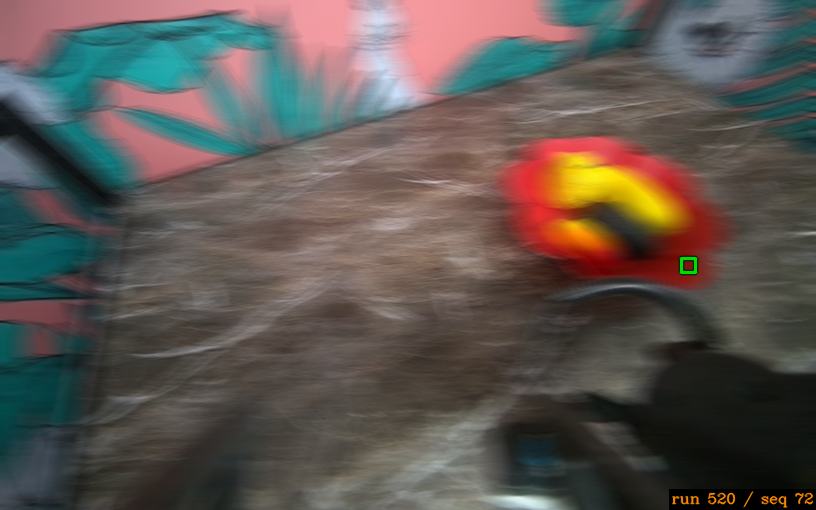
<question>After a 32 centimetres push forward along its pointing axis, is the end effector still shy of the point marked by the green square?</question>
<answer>No</answer>
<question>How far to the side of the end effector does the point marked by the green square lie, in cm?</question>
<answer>Right by 34.0 centimetres</answer>
